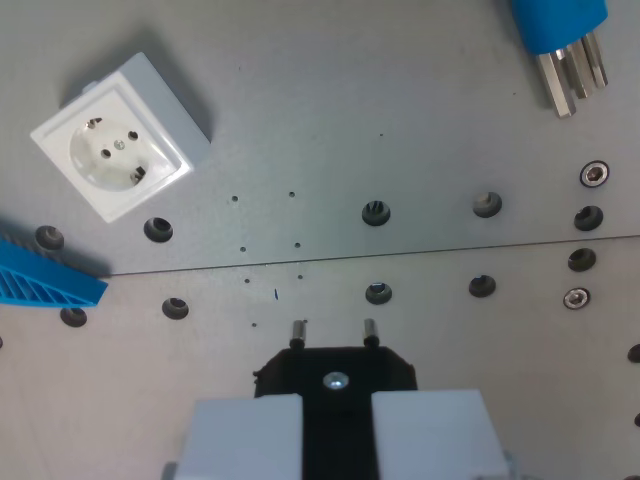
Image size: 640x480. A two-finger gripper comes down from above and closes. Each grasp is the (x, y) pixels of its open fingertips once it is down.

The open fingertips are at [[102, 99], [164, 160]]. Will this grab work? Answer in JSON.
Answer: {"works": false, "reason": "too_narrow"}

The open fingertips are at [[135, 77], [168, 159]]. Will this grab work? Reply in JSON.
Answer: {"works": false, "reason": "too_narrow"}

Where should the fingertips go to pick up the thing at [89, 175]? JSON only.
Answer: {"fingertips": [[71, 69], [182, 190]]}

